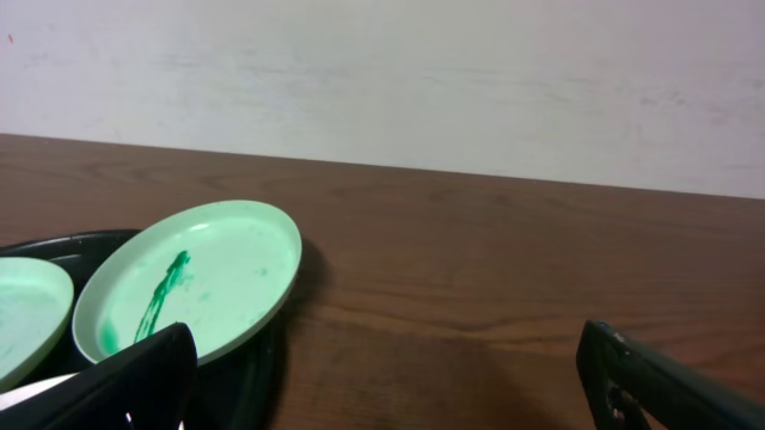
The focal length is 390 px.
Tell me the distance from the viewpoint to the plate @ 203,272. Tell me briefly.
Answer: Around 0.349 m.
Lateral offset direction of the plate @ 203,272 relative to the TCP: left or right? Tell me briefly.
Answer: Easy: left.
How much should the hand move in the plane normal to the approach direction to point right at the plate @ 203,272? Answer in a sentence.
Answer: The gripper should go 0.160 m to the left and 0.123 m down.
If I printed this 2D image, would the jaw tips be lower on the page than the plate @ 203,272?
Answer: Yes.
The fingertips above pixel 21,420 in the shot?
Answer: Yes.
